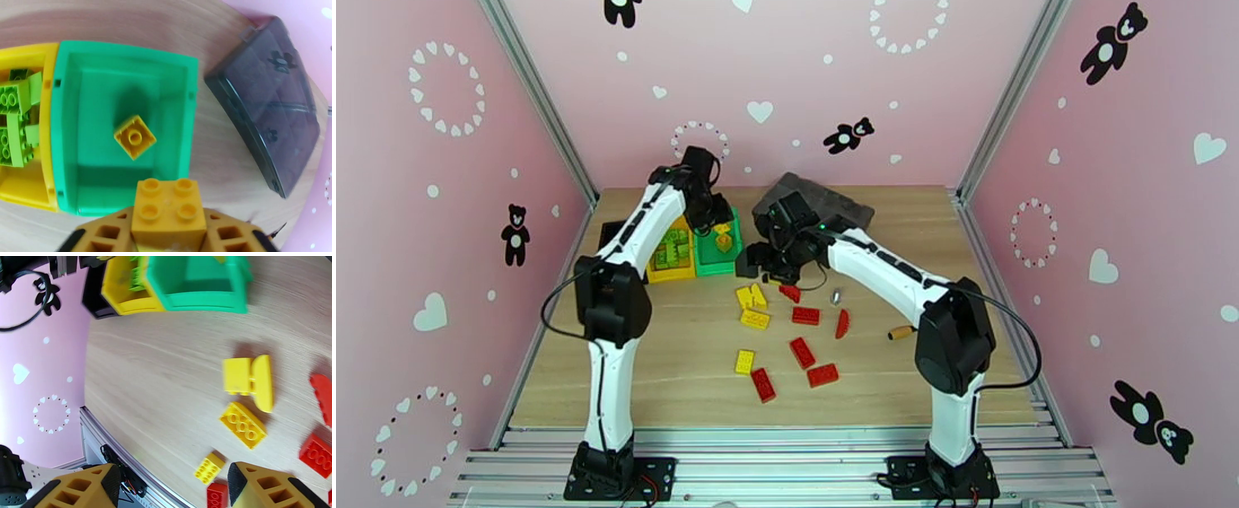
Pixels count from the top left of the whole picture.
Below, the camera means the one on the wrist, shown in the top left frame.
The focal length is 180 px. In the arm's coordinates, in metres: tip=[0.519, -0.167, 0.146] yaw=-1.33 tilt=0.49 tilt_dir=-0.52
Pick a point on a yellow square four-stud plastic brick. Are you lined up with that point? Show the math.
Yellow square four-stud plastic brick: pixel (168, 207)
Spot straight below the gripper: (171, 215)
Error right in the picture ≈ -0.008 m
Error up in the picture ≈ 0.016 m
Picture right, in the arm's axes = (cos(yaw), sin(yaw)) = (cos(-1.33), sin(-1.33)) = (0.238, -0.971)
Picture up, in the arm's axes = (-sin(yaw), cos(yaw)) = (0.971, 0.238)
Move = error right × picture right + error up × picture up = -0.008 × (0.238, -0.971) + 0.016 × (0.971, 0.238) = (0.014, 0.012) m
Goal = tip + move = (0.519, -0.167) + (0.014, 0.012) = (0.533, -0.155) m
Length of the move = √(0.014² + 0.012²) = 0.018 m
Lined up (within 0.02 m)? 0.018 < 0.02, so yes
